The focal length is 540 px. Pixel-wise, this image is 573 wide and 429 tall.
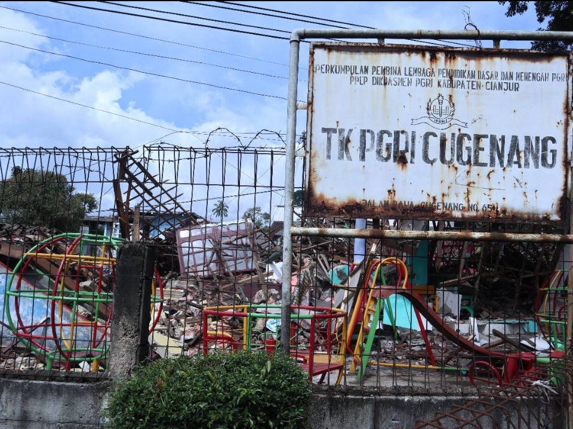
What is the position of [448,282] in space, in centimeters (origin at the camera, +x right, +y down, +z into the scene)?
(338, 141, 1114)

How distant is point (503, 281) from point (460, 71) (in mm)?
8403

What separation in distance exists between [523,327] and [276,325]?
13.1 feet

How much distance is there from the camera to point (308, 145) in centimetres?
443

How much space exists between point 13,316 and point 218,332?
287 centimetres

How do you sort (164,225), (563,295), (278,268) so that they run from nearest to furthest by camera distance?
(563,295) → (164,225) → (278,268)

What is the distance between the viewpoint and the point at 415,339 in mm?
8917

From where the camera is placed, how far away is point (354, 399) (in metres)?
4.47

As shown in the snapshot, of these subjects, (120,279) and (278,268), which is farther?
(278,268)

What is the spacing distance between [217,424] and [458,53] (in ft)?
11.2

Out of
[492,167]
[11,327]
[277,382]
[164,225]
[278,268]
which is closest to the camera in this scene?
[277,382]

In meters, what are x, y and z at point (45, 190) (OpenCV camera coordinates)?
(-2.39, -0.24, 5.39)

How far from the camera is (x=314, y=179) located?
4430 millimetres

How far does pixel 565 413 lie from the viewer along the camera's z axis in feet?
13.3

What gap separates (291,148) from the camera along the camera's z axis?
4.40 meters

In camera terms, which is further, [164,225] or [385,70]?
[164,225]

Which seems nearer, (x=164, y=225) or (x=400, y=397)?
(x=400, y=397)

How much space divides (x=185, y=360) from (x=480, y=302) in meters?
9.33

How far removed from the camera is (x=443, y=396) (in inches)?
178

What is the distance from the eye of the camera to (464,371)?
708cm

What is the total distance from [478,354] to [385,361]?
4.27ft

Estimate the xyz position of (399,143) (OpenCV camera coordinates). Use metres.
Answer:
(0.93, -0.59, 4.44)

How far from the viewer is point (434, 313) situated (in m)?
5.78
